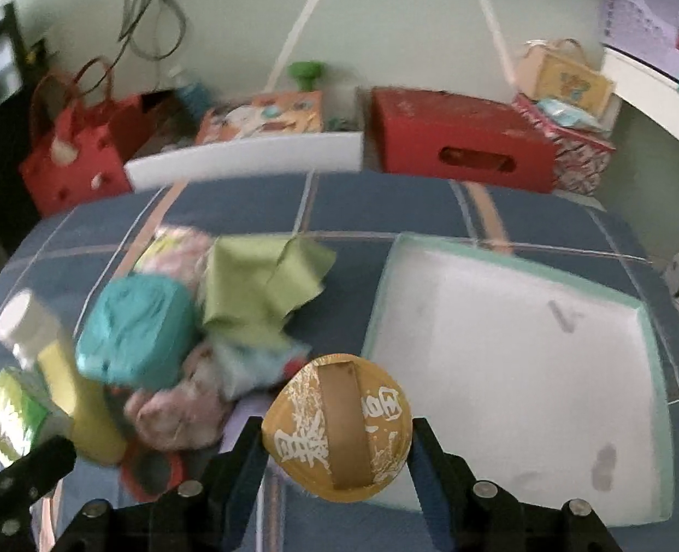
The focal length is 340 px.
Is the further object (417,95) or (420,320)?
(417,95)

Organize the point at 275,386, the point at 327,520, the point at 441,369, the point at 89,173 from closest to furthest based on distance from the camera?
1. the point at 327,520
2. the point at 275,386
3. the point at 441,369
4. the point at 89,173

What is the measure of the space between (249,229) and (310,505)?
294 millimetres

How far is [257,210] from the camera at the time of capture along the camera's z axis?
15.85 inches

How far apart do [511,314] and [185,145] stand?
0.587 m

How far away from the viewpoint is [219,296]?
0.221 metres

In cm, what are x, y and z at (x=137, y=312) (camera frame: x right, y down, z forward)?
(-13.2, 1.9, 19.1)

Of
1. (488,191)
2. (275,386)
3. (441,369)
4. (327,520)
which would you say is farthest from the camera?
(488,191)

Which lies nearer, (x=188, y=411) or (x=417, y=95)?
(x=188, y=411)

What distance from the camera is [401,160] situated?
0.536 meters

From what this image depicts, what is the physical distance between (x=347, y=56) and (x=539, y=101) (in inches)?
16.55

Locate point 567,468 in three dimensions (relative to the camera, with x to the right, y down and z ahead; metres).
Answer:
(0.180, 0.138, 0.183)

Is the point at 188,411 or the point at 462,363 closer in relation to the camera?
the point at 188,411

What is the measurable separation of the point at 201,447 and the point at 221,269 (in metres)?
0.133

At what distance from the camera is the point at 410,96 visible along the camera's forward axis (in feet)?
2.029

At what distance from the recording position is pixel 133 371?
6.68 inches

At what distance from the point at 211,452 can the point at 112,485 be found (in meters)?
0.096

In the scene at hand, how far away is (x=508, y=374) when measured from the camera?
24.3 centimetres

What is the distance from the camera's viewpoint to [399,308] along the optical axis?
0.948 ft

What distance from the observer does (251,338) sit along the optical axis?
0.229 m

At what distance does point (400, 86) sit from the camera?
682 mm

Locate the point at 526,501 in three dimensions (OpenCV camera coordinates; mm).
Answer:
(137, 153, 171)

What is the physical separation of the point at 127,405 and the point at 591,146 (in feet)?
2.774
